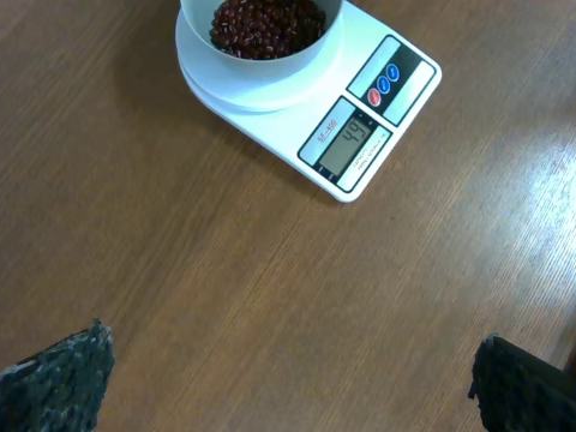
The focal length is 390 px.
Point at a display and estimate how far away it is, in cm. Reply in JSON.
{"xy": [348, 143], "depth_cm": 33.0}
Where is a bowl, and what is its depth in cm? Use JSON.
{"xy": [273, 66], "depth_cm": 27.8}
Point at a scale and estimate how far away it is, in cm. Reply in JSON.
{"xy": [329, 115], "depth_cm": 33.0}
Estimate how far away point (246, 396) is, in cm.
30.9
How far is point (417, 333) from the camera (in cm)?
31.8
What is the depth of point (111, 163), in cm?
34.7
